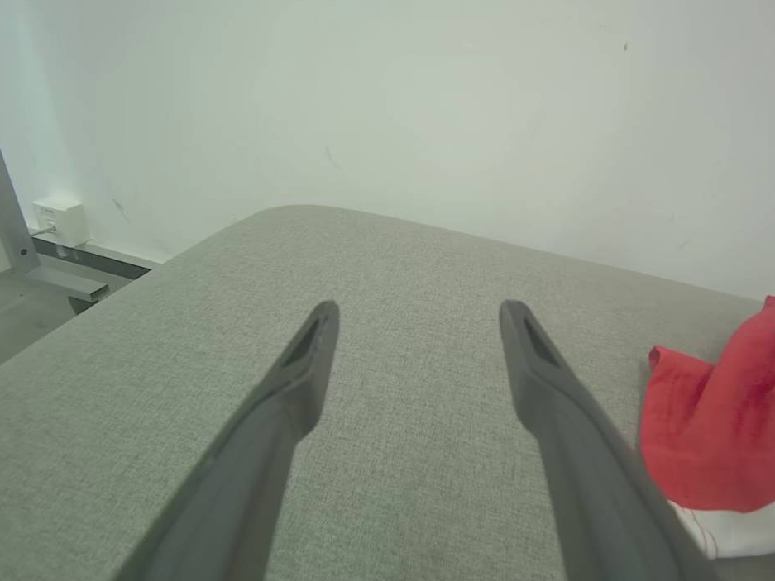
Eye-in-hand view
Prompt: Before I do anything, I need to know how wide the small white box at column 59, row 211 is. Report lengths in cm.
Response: 10.4 centimeters

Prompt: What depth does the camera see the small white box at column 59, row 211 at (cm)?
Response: 80.7 centimeters

